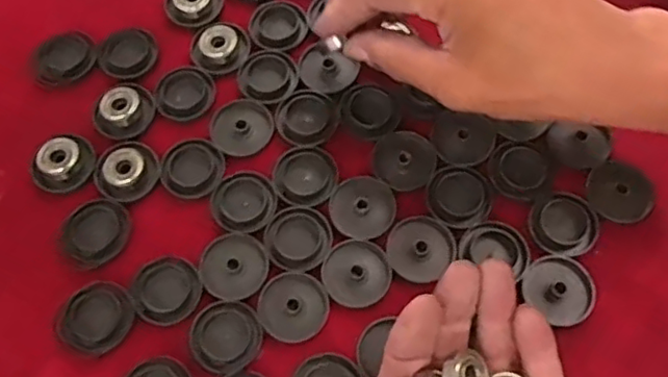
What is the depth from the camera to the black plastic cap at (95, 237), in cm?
32.8
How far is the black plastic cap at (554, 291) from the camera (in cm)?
31.1
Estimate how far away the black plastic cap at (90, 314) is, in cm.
31.2
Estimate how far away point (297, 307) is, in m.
0.308
